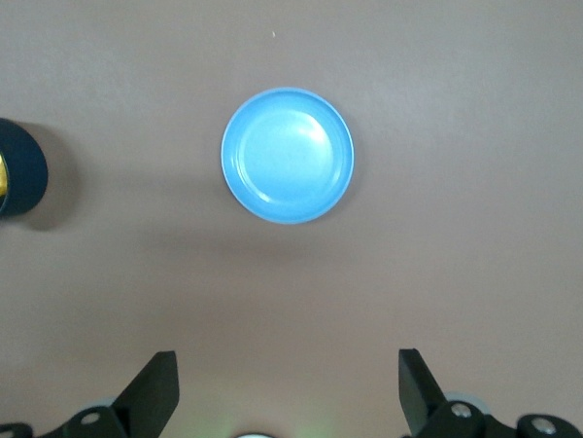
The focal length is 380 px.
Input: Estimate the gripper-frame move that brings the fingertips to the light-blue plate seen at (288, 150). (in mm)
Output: 24 mm to the left, then 116 mm up, then 425 mm forward
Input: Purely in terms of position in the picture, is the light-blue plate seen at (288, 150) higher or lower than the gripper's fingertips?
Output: higher
